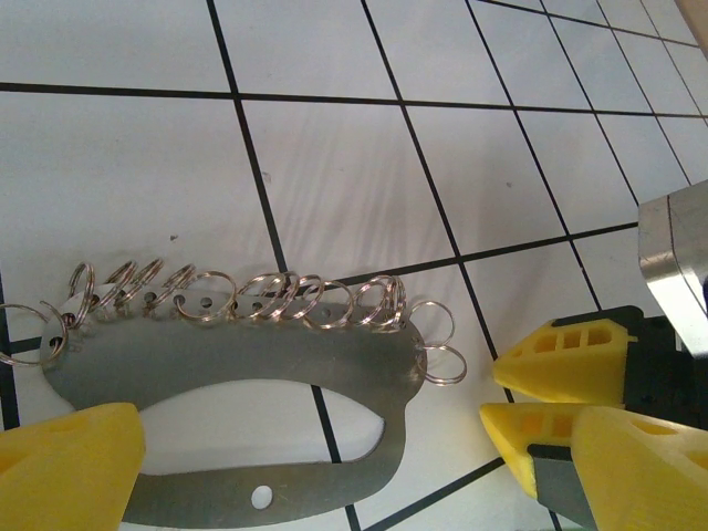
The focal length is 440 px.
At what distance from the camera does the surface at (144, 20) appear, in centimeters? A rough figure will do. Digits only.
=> 20
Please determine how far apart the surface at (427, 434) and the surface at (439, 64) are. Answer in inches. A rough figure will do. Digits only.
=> 9
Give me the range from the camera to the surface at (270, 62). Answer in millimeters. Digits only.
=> 226
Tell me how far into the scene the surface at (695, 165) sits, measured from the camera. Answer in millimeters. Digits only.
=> 411
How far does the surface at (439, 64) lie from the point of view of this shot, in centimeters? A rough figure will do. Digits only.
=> 29
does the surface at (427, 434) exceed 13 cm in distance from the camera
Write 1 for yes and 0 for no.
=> 1
